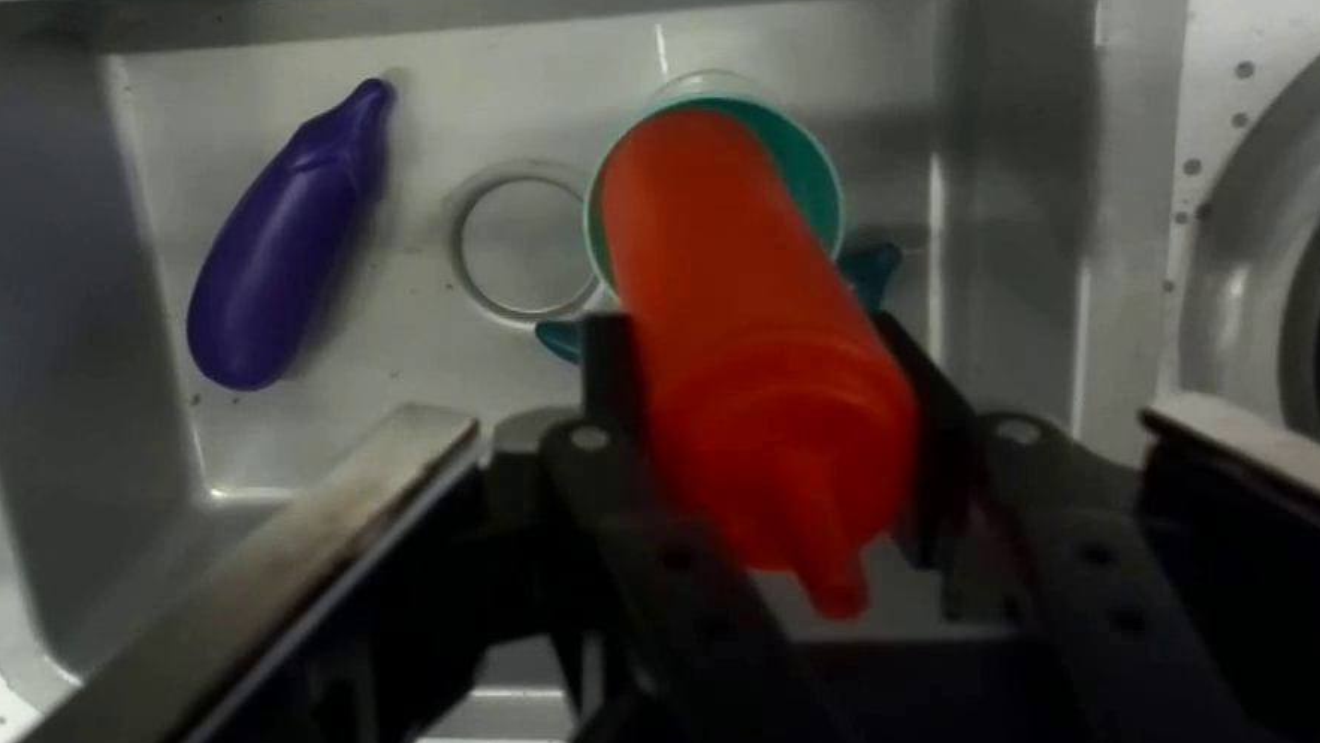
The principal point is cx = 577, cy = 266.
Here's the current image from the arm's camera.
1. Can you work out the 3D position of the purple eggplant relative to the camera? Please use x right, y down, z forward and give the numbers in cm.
(-7.1, -0.6, 27.6)
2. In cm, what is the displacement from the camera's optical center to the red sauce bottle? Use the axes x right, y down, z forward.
(2.5, 0.6, 14.4)
